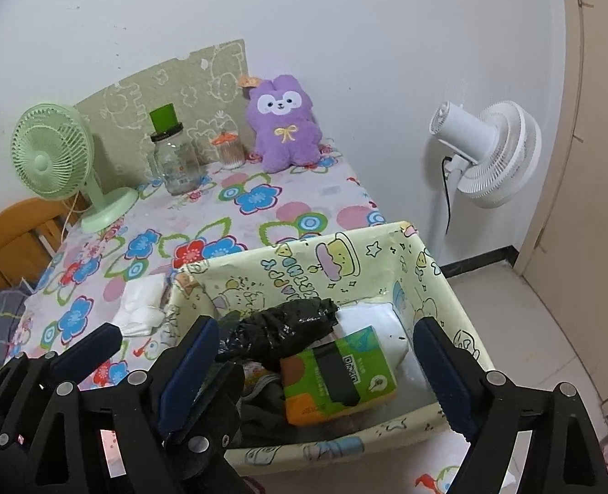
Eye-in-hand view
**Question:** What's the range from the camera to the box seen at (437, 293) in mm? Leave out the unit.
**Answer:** 170

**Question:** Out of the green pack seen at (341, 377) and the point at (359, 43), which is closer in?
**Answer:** green pack seen at (341, 377)

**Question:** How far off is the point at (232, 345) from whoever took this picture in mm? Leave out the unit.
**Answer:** 180

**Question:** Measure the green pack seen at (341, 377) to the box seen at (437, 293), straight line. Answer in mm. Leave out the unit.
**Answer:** 84

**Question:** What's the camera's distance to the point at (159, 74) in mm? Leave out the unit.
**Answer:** 490

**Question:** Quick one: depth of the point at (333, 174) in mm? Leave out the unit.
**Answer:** 500

